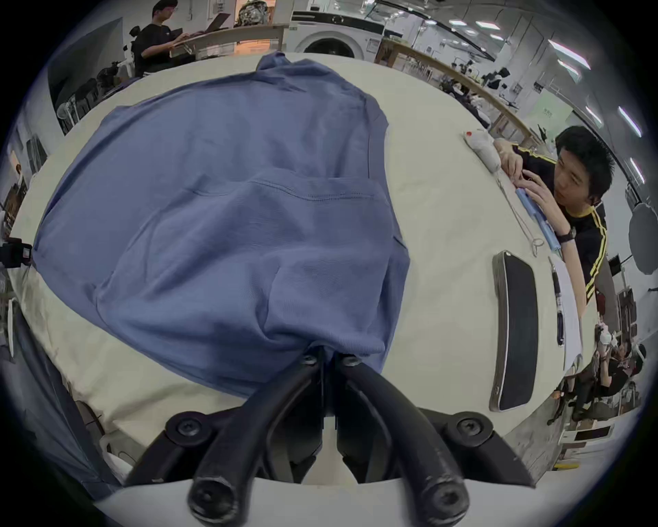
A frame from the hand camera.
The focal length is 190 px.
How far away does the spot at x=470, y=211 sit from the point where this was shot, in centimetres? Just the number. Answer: 18.7
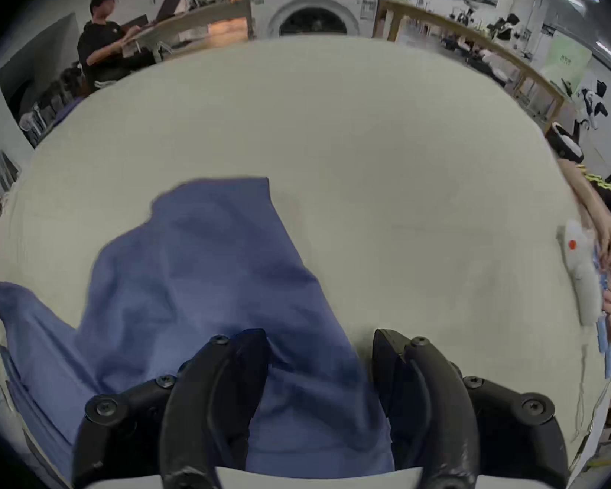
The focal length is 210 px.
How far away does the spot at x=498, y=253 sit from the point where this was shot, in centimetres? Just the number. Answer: 15.4
